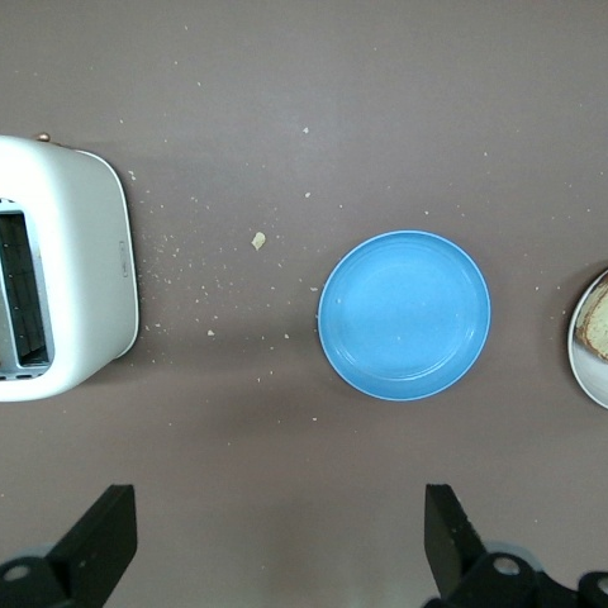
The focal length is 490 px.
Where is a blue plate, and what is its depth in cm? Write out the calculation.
Position in the image: (403, 313)
Opposite edges: (318, 315), (489, 315)
Apparent span = 489 - 318 = 171 px
Real span ~ 20.0 cm
Depth = focal length * real span / apparent span = 490 * 20.0 / 171 = 57.3 cm
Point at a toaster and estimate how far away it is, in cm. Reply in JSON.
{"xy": [43, 203], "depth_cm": 39.3}
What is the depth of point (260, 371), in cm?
59.1
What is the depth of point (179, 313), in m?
0.574
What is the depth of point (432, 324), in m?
0.585
